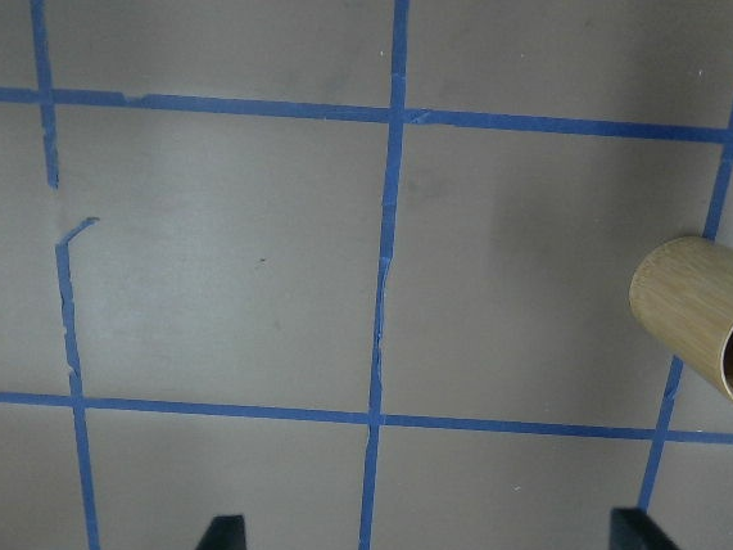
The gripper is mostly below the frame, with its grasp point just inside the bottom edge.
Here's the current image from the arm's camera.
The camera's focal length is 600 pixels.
The move that takes the tool tip to the bamboo cup at (711, 321), in its own frame, is 18 cm right, 3 cm up and 19 cm forward.
